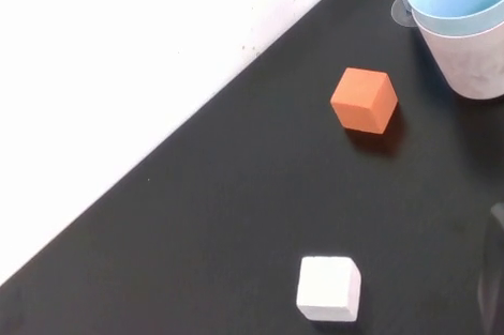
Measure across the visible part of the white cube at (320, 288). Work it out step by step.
True size ≈ 4.1 cm
Endpoints: (298, 287), (359, 290)
Apparent size = √((359 − 298)² + (290 − 287)²) = 61 px
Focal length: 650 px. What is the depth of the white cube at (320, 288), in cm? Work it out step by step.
Depth = focal length × true size ÷ apparent size = 650 × 4.1 ÷ 61 = 43.7 cm
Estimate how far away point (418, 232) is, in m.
0.464
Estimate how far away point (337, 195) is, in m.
0.510
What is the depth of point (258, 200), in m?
0.536
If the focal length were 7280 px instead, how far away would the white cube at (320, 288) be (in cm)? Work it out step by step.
Depth = focal length × true size ÷ apparent size = 7280 × 4.1 ÷ 61 = 489.3 cm
